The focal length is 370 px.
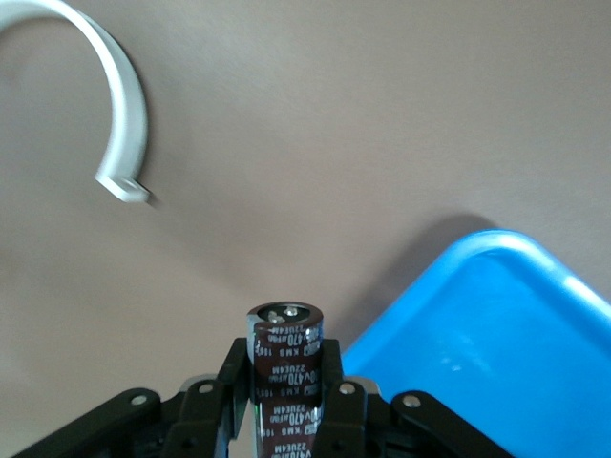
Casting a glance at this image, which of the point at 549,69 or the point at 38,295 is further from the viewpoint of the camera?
the point at 38,295

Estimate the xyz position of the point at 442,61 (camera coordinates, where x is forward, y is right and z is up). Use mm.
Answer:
(240, 88, 112)

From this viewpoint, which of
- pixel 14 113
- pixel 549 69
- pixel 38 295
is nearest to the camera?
pixel 549 69

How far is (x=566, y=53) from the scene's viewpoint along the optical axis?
0.230m

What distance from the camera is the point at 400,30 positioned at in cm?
24.1

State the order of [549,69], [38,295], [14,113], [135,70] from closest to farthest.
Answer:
1. [549,69]
2. [135,70]
3. [14,113]
4. [38,295]

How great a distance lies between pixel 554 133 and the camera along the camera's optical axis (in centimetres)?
23.8

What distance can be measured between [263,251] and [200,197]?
0.208ft

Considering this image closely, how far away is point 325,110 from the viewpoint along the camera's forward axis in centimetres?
25.7

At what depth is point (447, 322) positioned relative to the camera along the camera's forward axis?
10.60 inches

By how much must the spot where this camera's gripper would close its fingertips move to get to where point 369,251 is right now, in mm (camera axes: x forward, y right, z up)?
(106, 55, 49)

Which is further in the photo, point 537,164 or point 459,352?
point 459,352

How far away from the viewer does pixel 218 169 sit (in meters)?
0.276

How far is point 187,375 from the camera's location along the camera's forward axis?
0.312 m

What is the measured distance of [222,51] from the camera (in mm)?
260

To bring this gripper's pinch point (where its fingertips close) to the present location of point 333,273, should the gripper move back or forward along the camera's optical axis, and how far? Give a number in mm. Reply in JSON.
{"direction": "forward", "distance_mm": 113}

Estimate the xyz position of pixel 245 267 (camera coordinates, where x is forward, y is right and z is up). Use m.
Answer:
(0.287, -0.049, -0.027)

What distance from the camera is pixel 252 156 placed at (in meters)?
0.270

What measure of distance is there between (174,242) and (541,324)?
0.915 feet

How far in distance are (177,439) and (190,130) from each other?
23.1 centimetres

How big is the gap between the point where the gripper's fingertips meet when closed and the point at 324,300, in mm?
121

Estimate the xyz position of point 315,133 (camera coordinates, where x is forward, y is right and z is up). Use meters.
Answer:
(0.261, 0.005, 0.070)

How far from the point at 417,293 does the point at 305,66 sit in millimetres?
170

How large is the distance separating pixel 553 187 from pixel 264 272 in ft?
0.688

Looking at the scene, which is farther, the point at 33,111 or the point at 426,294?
the point at 33,111

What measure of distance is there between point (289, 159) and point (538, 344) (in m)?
0.222

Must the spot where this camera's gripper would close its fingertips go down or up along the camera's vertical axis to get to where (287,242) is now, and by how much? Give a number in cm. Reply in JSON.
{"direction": "up", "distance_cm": 5.5}
